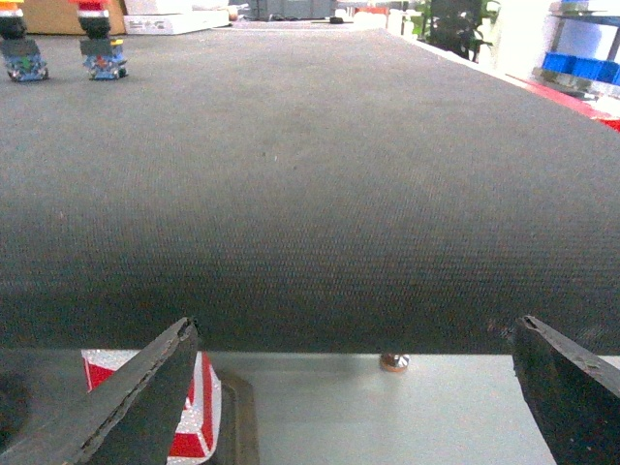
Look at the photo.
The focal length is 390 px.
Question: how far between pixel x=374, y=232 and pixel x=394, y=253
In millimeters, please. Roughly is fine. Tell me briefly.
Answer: As the crow flies, pixel x=374, y=232 to pixel x=394, y=253 is 13 mm.

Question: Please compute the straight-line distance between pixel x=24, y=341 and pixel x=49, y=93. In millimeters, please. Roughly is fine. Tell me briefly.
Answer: Going straight from pixel x=24, y=341 to pixel x=49, y=93 covers 285 mm.

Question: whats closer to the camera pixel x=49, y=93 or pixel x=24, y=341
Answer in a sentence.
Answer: Of pixel x=24, y=341 and pixel x=49, y=93, the one nearer the lens is pixel x=24, y=341.

